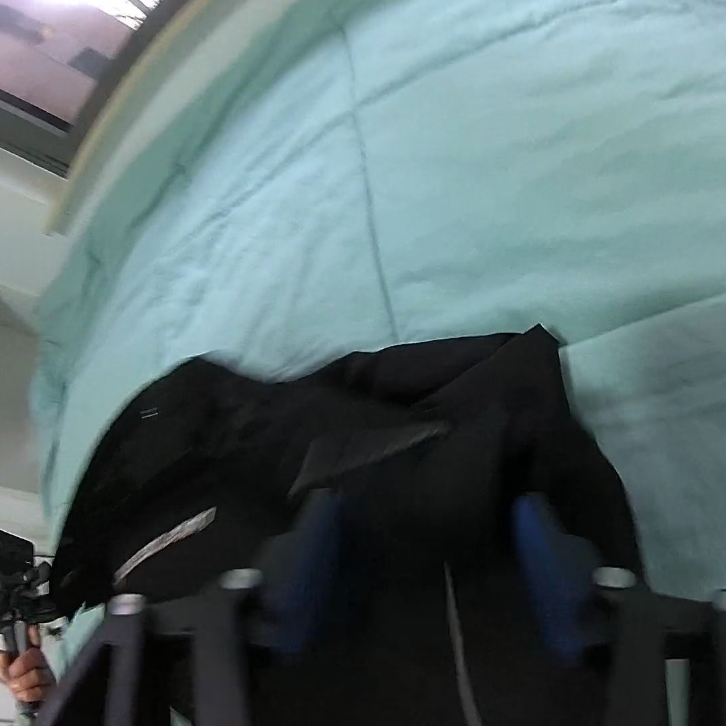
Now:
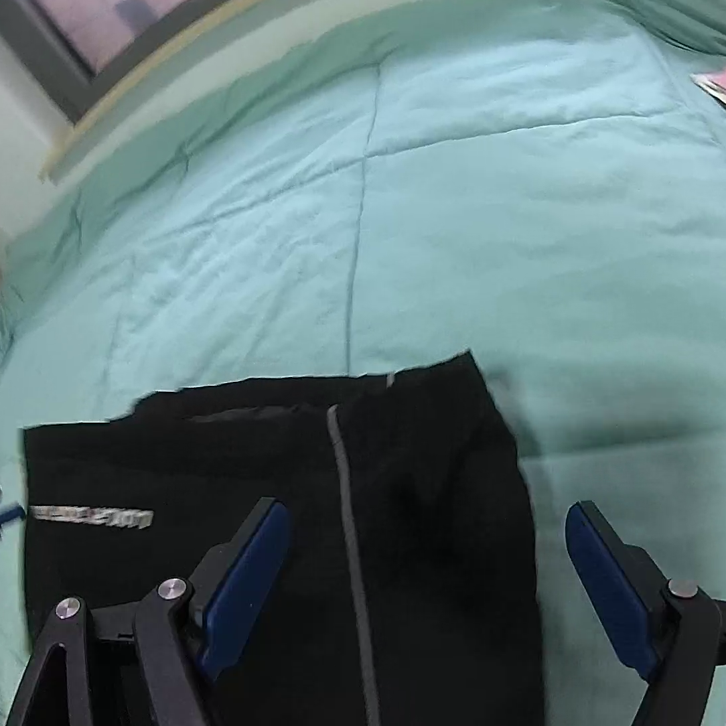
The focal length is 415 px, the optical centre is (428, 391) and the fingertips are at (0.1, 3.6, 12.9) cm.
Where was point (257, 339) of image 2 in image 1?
[294, 299]
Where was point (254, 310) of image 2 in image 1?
[284, 277]
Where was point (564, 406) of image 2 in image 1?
[604, 279]
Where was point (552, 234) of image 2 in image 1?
[552, 124]
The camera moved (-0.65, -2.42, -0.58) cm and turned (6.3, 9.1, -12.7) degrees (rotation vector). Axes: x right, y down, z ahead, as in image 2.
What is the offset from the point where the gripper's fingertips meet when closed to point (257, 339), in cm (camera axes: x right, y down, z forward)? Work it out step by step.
Match in image 1: (294, 299)
Lens distortion: too large to triangulate
Depth ≈ 30.6 cm
Right of the camera ≈ -13.4 cm
Down from the camera ≈ -4.1 cm
From the fingertips = (right, down, depth) - fingertips = (-13.4, -4.1, 30.6) - (0.1, 3.6, 12.9) = (-13.5, -7.7, 17.7) cm
Is that point where the fingertips would close? no
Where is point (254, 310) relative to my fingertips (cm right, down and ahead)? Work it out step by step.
Match in image 1: (284, 277)
Lens distortion: too large to triangulate
Depth ≈ 32.2 cm
Right of the camera ≈ -14.6 cm
Down from the camera ≈ -6.8 cm
From the fingertips = (right, down, depth) - fingertips = (-14.6, -6.8, 32.2) - (0.1, 3.6, 12.9) = (-14.7, -10.4, 19.3) cm
Is that point where the fingertips would close? no
